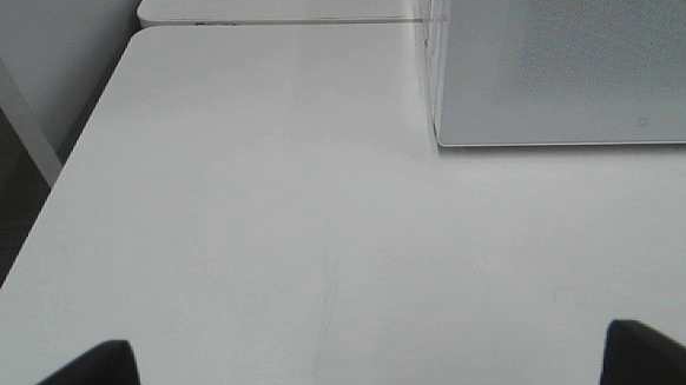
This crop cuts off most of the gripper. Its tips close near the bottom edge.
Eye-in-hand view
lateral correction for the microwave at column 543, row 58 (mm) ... right 136
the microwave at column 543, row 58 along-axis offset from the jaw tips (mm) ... 367
